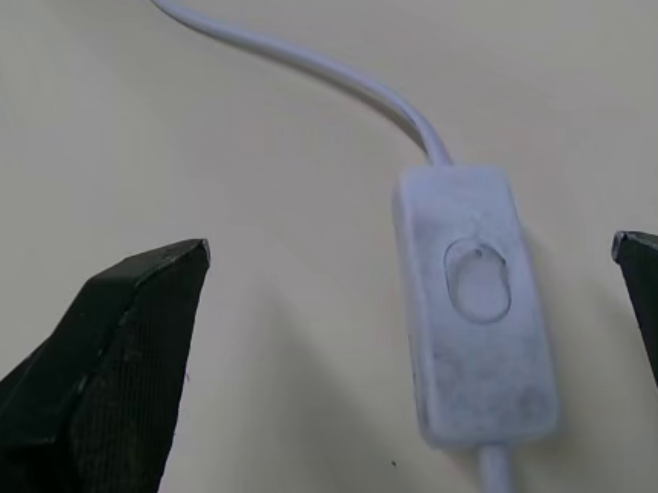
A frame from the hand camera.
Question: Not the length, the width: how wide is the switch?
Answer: About 12 mm.

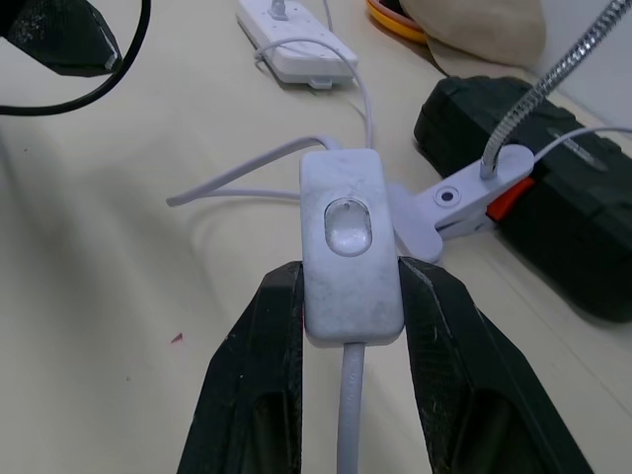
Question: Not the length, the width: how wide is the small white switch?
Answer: About 11 mm.

